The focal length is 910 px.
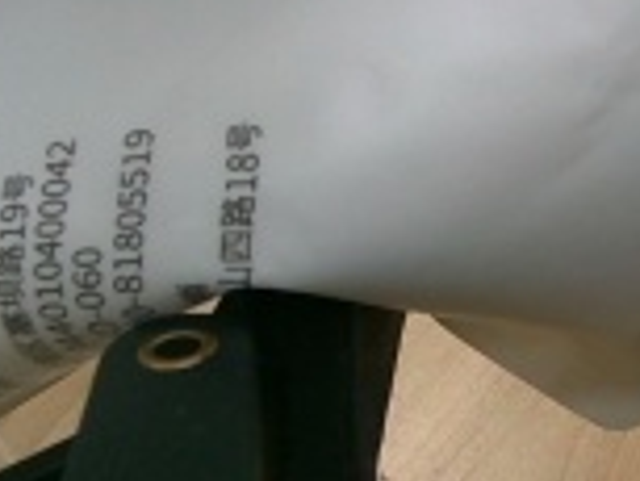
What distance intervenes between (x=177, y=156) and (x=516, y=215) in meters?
0.02

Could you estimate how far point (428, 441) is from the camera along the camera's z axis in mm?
206

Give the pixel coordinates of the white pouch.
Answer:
(294,23)

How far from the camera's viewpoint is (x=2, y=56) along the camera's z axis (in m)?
0.07

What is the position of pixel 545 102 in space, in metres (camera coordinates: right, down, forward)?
(0.015, -0.009, 0.059)

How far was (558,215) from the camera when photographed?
2.46 inches

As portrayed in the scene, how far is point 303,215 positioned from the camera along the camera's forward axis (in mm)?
64

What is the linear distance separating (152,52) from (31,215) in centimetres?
1.4

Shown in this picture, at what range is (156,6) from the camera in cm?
7.0

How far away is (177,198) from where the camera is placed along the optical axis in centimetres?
6.6

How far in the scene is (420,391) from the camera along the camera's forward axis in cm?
21.7

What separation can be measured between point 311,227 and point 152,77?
1.7cm

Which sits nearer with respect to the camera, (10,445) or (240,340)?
(240,340)

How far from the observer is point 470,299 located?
0.223ft

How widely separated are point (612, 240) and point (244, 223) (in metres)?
0.03

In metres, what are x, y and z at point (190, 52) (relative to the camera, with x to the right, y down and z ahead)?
(-0.009, -0.014, 0.068)

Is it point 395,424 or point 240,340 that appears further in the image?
point 395,424
